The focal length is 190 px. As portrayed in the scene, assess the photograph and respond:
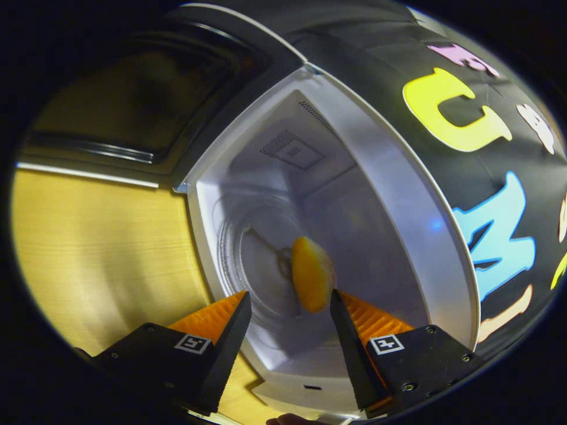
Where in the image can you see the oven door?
(149, 111)

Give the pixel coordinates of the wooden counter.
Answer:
(90, 248)

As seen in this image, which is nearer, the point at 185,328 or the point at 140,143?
the point at 185,328

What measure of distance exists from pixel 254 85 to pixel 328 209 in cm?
27.4

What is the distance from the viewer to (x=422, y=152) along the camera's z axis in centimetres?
34.3

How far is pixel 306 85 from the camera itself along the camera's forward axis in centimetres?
12.8

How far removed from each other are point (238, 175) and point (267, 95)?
4.76 inches

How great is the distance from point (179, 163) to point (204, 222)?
3.28 inches

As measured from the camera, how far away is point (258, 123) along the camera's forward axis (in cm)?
16.9

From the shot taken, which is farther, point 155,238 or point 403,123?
point 403,123

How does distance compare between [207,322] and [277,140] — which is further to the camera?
[277,140]

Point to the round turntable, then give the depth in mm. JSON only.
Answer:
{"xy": [255, 259], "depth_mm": 213}

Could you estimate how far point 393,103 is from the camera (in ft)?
1.185

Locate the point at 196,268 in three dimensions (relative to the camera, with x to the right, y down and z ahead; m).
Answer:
(-0.104, 0.075, 0.198)

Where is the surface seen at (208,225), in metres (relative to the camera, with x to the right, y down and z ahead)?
(-0.082, 0.016, 0.195)

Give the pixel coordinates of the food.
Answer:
[312,273]

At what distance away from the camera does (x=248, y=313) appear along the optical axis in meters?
0.131

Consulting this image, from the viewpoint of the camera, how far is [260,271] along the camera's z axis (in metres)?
0.209

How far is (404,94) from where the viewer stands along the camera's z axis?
1.099 ft

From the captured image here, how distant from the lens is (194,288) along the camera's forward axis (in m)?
0.182

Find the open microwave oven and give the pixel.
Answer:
(397, 195)

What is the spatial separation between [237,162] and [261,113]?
3.05 inches
